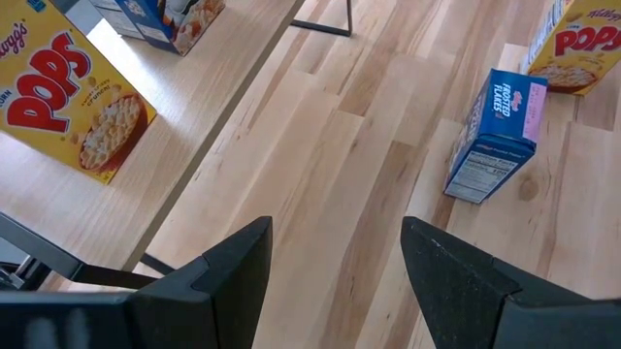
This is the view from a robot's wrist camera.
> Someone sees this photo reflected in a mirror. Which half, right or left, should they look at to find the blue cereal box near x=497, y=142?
Left.
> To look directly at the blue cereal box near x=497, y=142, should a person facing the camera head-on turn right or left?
Left.
